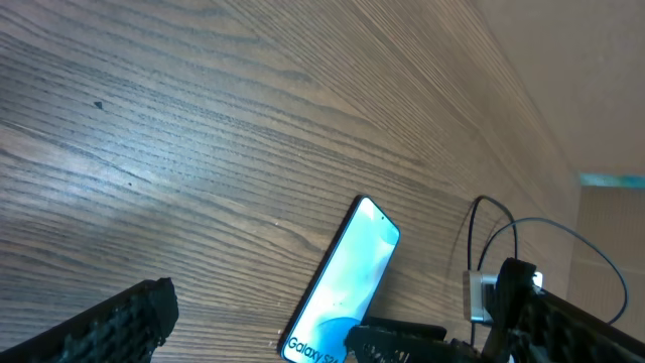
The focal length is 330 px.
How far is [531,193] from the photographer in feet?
2.11

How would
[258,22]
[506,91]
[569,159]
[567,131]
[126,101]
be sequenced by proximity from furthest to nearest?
[569,159] > [567,131] > [506,91] > [258,22] > [126,101]

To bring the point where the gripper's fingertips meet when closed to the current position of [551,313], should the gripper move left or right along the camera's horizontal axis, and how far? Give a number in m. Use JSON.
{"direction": "right", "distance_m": 0.054}

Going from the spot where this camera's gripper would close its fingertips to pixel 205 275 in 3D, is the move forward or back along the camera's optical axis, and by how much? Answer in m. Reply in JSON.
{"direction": "forward", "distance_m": 0.126}

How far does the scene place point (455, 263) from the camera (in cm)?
44.8

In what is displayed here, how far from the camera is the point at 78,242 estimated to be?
0.574ft

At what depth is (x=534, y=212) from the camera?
66.0cm

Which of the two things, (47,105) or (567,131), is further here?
(567,131)

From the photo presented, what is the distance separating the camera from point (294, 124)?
0.872 feet

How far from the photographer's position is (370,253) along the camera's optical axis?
0.32m

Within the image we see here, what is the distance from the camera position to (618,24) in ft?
1.42

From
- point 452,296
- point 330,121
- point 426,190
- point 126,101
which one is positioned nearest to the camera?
point 126,101

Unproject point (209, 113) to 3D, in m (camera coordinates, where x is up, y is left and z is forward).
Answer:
(0.046, 0.077, 0.220)

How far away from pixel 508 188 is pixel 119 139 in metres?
0.58

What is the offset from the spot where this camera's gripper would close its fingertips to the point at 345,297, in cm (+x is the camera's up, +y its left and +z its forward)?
(-7.1, -2.1, 20.3)

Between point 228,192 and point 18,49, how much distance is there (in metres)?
0.13

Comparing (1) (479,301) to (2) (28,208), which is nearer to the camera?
(2) (28,208)

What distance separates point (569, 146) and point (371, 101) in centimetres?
68.8

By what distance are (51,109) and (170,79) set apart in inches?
2.50

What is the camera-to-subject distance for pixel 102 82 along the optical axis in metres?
0.18

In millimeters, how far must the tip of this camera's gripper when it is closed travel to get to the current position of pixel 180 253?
147

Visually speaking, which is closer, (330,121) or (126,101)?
(126,101)

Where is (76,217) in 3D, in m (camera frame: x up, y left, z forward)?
(-0.019, 0.133, 0.174)

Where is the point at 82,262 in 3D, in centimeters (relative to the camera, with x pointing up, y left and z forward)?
(-4.4, 13.1, 17.6)

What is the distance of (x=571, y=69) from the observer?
0.53 meters

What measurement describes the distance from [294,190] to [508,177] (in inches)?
17.89

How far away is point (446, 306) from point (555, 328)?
1.327 ft
